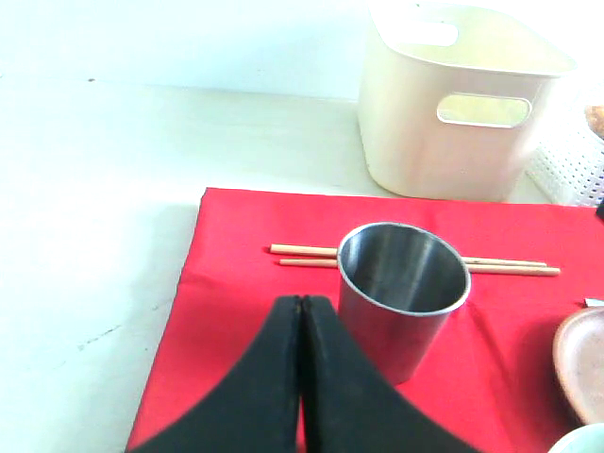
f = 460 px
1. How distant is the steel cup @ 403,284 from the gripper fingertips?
20.6 cm.
